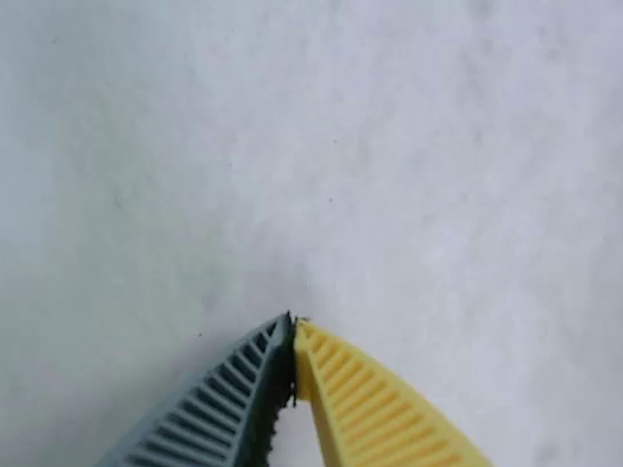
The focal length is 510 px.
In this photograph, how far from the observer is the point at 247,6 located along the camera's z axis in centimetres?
16.1

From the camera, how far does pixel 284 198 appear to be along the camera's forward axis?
5.88 inches

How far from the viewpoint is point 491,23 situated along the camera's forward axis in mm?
151

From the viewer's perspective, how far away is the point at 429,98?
0.149 meters

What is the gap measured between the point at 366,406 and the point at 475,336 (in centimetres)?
5.4

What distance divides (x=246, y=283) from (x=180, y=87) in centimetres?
6.3

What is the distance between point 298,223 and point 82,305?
6.6 centimetres

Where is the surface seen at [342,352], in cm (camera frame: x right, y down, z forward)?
(0.7, 2.6, 11.0)

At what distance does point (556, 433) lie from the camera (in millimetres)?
132

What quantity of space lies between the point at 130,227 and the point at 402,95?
8.8 centimetres

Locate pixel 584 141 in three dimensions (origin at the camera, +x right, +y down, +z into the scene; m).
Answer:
(0.077, -0.026, 0.143)

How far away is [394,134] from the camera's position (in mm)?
149

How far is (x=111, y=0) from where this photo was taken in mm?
166

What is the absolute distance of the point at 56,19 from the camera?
0.547ft

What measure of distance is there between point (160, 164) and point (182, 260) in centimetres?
3.0

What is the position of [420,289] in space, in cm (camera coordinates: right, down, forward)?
(3.0, 1.6, 14.1)

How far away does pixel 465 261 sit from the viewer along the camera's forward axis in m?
0.141

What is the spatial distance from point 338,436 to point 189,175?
0.092 meters
